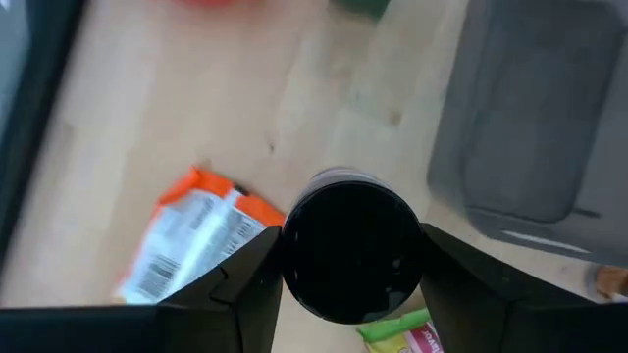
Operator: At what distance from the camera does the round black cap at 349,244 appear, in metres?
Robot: Estimated at 0.093 m.
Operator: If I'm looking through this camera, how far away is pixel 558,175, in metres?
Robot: Estimated at 0.256 m.
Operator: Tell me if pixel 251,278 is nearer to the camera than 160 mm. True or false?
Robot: true
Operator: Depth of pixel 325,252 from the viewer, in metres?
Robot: Looks like 0.093 m.
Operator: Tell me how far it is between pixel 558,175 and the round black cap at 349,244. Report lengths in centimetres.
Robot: Approximately 24.9 cm.
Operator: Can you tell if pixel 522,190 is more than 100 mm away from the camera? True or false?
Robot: true
